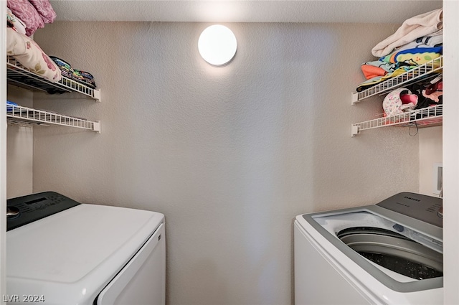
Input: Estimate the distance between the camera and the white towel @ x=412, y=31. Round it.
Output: ~0.98 meters
